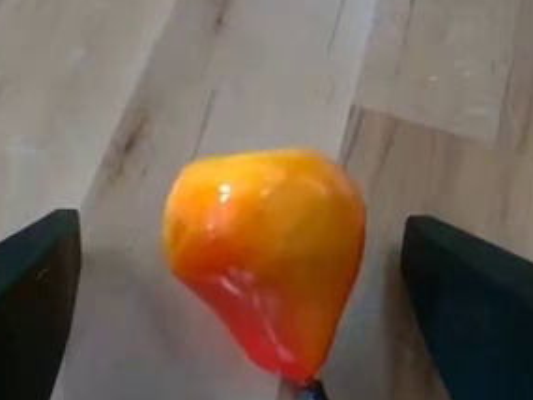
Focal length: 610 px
More than 0.01 m wide: is that true of the orange pear-shaped fruit?
A. Yes
B. No
Answer: A
please estimate depth for the orange pear-shaped fruit
A. 0.086 m
B. 0.043 m
Answer: A
